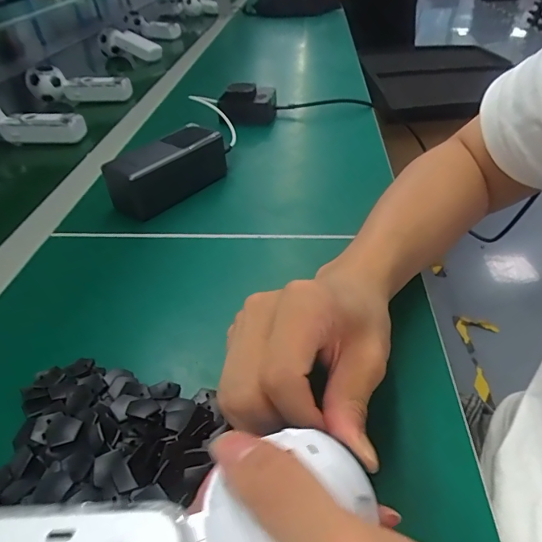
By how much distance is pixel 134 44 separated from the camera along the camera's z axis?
107.8cm

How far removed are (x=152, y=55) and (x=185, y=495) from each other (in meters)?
1.012

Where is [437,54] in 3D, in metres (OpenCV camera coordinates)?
(0.590, -0.767, 1.469)

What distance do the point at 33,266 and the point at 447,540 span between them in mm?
372

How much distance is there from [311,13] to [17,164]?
106.3 cm

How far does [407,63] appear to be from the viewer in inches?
56.16

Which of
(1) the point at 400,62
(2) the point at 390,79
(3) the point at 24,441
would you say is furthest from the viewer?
(1) the point at 400,62

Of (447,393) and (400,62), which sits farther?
(400,62)

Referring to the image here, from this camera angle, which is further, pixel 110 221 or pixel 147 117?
pixel 147 117

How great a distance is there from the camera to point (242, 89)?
600mm

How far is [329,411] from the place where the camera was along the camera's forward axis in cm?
18.0

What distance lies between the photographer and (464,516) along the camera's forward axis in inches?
7.91

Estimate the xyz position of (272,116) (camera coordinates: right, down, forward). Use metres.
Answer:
(0.002, -0.233, 0.629)

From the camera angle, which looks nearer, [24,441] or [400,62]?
[24,441]

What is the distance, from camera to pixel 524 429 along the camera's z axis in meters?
0.323

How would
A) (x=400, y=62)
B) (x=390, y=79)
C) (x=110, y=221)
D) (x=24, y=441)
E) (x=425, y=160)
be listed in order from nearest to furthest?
(x=24, y=441) → (x=425, y=160) → (x=110, y=221) → (x=390, y=79) → (x=400, y=62)

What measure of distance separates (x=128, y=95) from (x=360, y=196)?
1.564 feet

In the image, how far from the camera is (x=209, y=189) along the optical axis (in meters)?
0.479

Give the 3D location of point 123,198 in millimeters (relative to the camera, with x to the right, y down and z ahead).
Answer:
(-151, -75, 426)

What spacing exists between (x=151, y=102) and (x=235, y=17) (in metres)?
0.676

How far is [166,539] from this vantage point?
0.442ft

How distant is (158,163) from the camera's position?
411 mm

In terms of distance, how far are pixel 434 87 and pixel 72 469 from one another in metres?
1.270
